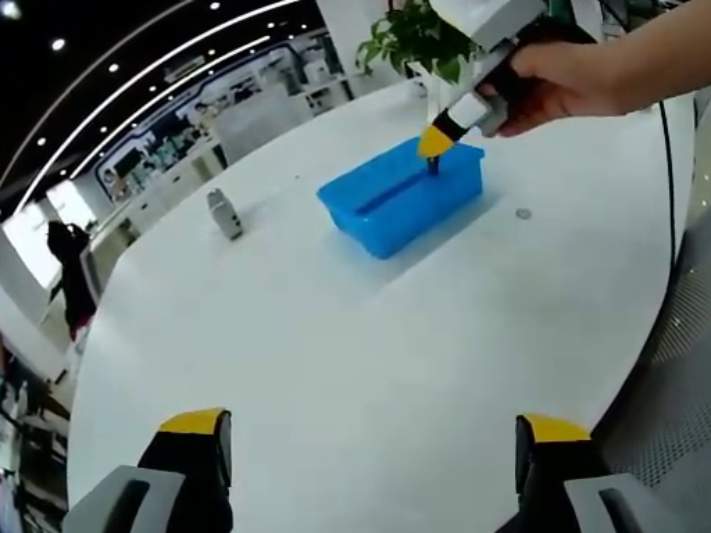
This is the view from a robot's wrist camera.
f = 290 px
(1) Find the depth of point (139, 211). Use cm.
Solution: approx. 210.9 centimeters
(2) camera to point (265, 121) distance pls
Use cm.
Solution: approx. 146.2 centimeters
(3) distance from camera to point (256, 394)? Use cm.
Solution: approx. 23.3 centimeters
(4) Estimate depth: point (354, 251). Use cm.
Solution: approx. 32.4 centimeters
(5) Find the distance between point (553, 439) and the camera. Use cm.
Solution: approx. 6.9 centimeters
